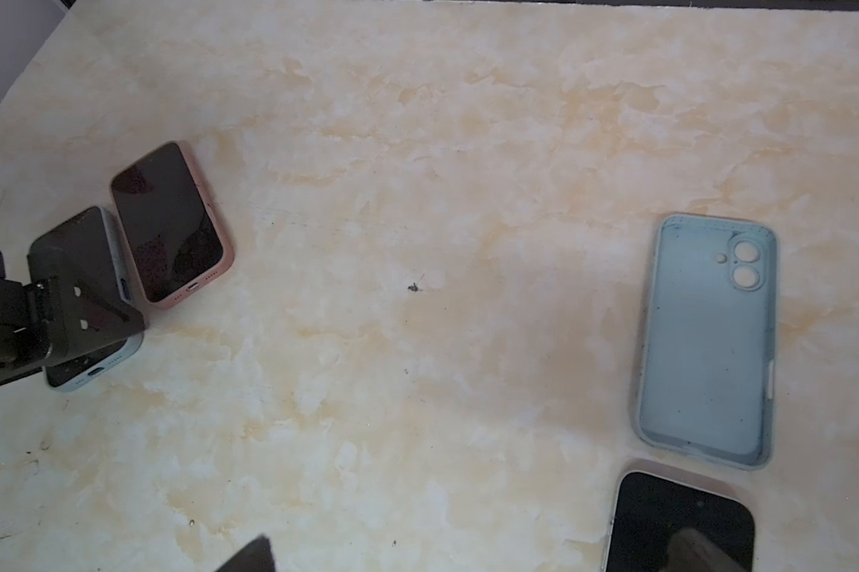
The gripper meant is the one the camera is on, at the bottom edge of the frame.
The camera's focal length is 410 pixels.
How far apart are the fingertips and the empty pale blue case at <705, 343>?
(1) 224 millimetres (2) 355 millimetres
1
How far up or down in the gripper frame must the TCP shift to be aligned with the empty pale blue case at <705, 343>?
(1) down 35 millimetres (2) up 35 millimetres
1
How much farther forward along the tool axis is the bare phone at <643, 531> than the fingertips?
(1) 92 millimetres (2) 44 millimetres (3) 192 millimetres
1
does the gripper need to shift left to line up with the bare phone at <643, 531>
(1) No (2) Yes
1
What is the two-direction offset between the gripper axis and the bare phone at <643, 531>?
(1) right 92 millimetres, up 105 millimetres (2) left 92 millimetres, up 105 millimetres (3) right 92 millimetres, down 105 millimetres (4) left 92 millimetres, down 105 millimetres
3
